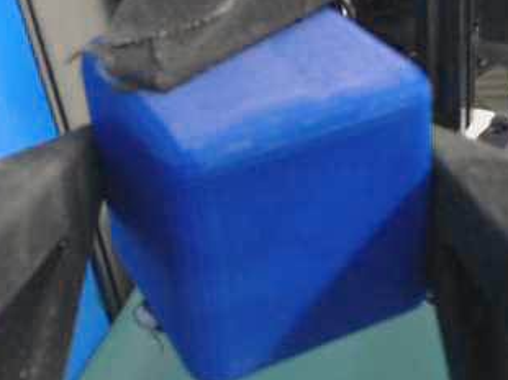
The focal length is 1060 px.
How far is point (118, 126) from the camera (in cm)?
13.5
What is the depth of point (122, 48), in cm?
13.4
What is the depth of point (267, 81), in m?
0.130
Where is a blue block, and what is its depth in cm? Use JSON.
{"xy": [266, 179], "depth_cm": 12.2}
